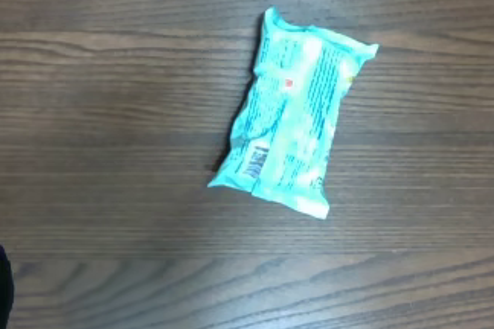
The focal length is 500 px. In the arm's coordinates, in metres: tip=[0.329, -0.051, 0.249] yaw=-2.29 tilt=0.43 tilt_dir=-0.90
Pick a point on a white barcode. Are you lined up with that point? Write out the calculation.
White barcode: pixel (258, 156)
Spot straight below the gripper: (229, 135)
Error right in the image ≈ 0.019 m
Error up in the image ≈ -0.013 m
Image right, in the arm's axes = (cos(yaw), sin(yaw)) = (cos(-2.29), sin(-2.29)) = (-0.659, -0.752)
Image up, in the arm's axes = (-sin(yaw), cos(yaw)) = (0.752, -0.659)
Move = error right · image right + error up · image up = 0.019 · (-0.659, -0.752) + (-0.013) · (0.752, -0.659) = (-0.022, -0.006) m
New position = tip + move = (0.329, -0.051) + (-0.022, -0.006) = (0.307, -0.057) m
Length of the move = √((-0.022)² + (-0.006)²) = 0.023 m
Lined up (within 0.02 m)? 0.023 ≥ 0.02, so no
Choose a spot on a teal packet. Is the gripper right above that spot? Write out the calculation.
Teal packet: pixel (310, 60)
Spot straight below the gripper: (229, 135)
Error right in the image ≈ 0.052 m
Error up in the image ≈ 0.051 m
Image right, in the arm's axes = (cos(yaw), sin(yaw)) = (cos(-2.29), sin(-2.29)) = (-0.659, -0.752)
Image up, in the arm's axes = (-sin(yaw), cos(yaw)) = (0.752, -0.659)
Move = error right · image right + error up · image up = 0.052 · (-0.659, -0.752) + 0.051 · (0.752, -0.659) = (0.004, -0.073) m
New position = tip + move = (0.329, -0.051) + (0.004, -0.073) = (0.333, -0.124) m
Length of the move = √(0.004² + (-0.073)²) = 0.073 m
Lined up (within 0.02 m)? 0.073 ≥ 0.02, so no
